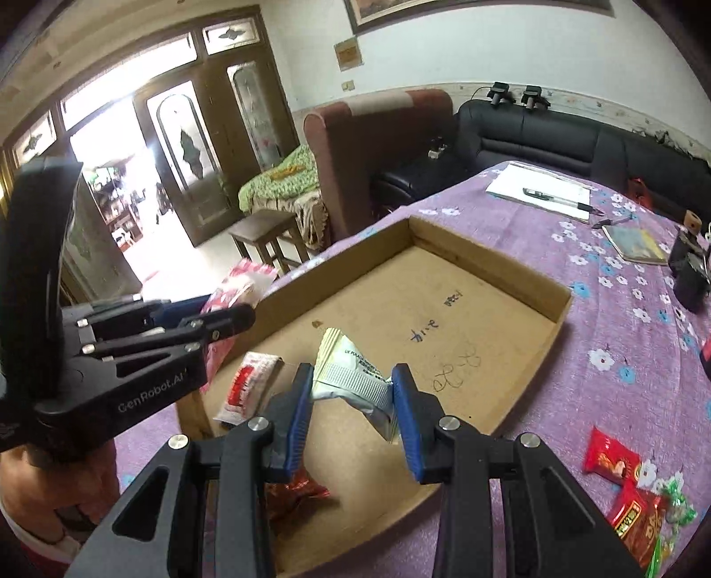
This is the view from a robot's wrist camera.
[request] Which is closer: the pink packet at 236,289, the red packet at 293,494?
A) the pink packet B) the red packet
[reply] B
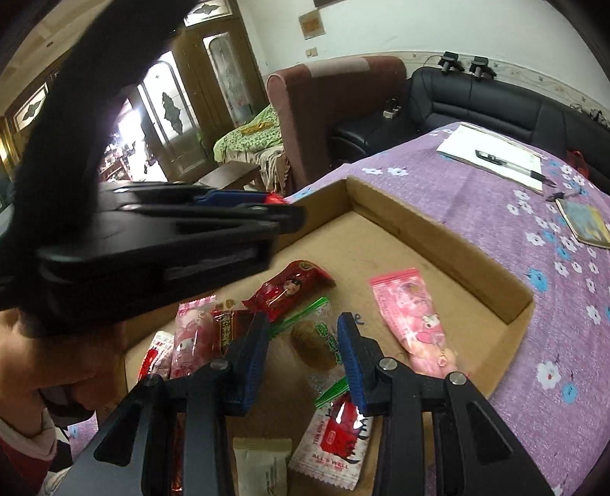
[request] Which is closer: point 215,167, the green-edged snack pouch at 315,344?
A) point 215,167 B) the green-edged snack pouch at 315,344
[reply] B
